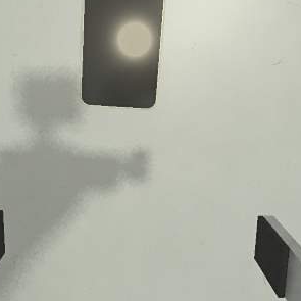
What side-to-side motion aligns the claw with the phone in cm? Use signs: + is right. -0.7
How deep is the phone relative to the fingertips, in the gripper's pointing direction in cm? 19.9
